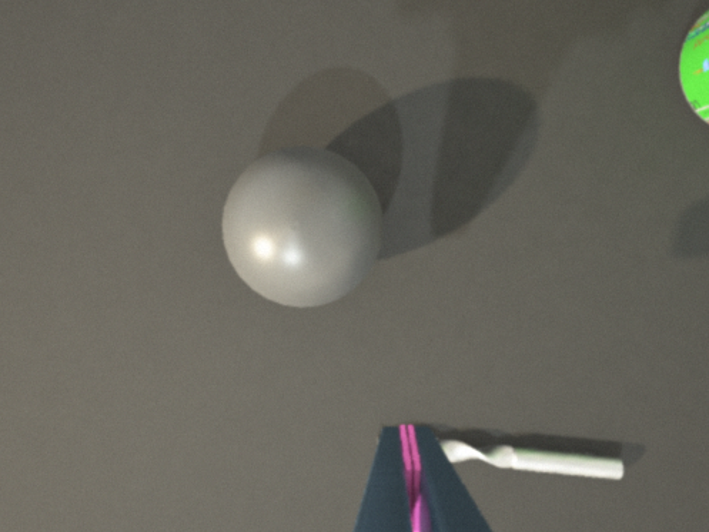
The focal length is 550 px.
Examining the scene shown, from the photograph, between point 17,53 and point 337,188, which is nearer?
point 337,188

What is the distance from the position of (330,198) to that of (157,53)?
10.9 cm

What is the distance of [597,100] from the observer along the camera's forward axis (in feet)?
0.727

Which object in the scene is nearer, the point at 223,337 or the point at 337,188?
the point at 337,188

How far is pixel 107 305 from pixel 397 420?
0.129 meters

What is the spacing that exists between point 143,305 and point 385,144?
120 millimetres

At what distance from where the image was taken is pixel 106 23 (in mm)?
221

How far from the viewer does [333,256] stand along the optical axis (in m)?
0.172

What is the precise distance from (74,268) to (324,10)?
0.146m

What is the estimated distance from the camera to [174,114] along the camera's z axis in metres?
0.222

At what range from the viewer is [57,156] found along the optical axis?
0.223 meters

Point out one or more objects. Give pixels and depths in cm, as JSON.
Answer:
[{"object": "ball", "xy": [303, 226], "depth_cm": 16.8}]

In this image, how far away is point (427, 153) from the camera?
0.223 meters

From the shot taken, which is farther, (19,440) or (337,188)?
(19,440)

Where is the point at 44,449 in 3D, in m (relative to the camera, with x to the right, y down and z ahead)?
(-0.130, 0.077, 0.230)

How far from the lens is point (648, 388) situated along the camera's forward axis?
227 millimetres

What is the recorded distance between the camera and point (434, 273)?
0.225 metres

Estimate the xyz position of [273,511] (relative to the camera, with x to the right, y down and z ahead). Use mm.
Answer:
(-34, 103, 231)
